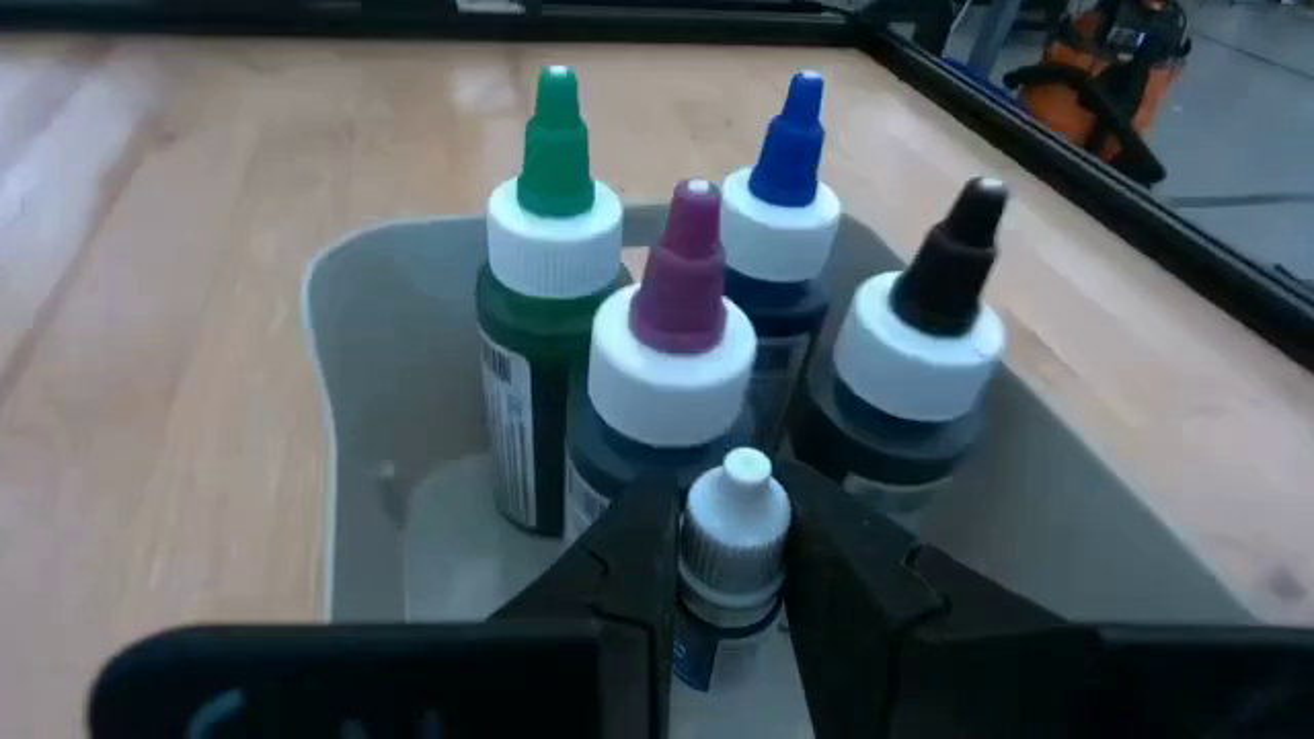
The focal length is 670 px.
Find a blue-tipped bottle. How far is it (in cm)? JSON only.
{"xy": [777, 206], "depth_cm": 13.6}
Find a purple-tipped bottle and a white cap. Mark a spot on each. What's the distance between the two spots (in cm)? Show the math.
Purple-tipped bottle: at (660, 417), depth ~ 10.7 cm
White cap: at (914, 372), depth ~ 11.1 cm
Gap in the image plane ~ 4.3 cm
Depth gap = 11.1 - 10.7 = 0.4 cm
Distance = sqrt(gap in the image plane**2 + depth gap**2) = sqrt(4.3**2 + 0.4**2) = 4.3 cm
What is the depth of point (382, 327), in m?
0.16
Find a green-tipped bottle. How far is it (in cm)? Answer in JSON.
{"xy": [549, 276], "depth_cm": 13.0}
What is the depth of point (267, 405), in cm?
21.5
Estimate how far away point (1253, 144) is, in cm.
287.6
